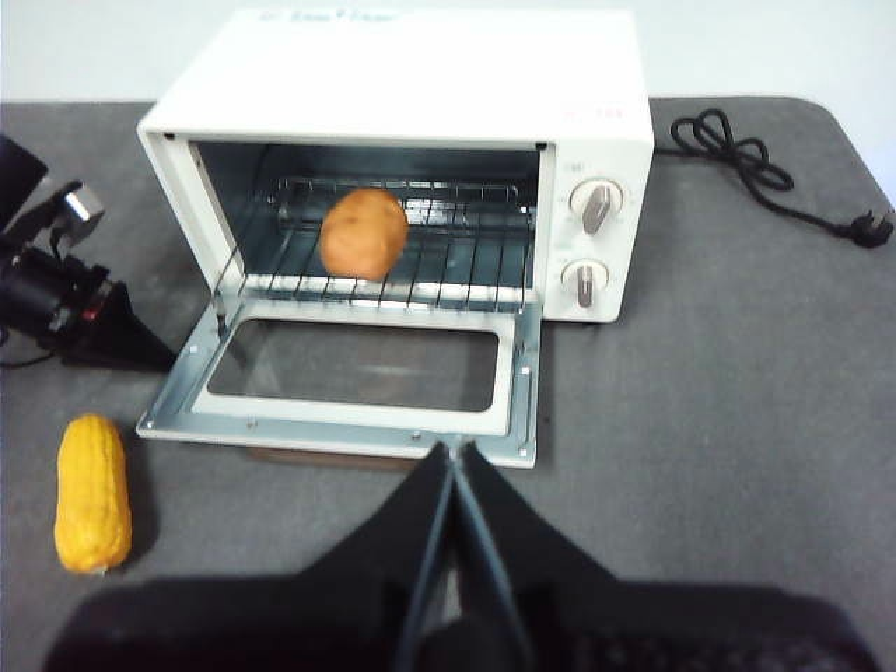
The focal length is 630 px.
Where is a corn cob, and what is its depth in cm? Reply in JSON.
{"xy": [93, 493], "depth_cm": 42.8}
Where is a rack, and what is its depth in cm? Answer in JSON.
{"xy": [420, 259], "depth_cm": 60.0}
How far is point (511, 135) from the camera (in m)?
0.42
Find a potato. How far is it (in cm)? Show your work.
Pixel: (364, 231)
Opposite edges: (358, 277), (369, 187)
Size in the image = sqrt((369 - 358)^2 + (277 - 187)^2) = 91 px
Physical size: about 7.4 cm
Distance = focal length * physical size / size in the image = 630 * 7.4 / 91 = 51.2 cm
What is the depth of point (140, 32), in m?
0.81
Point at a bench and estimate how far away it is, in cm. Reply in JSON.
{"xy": [699, 422], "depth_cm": 50.1}
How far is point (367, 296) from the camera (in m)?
0.56
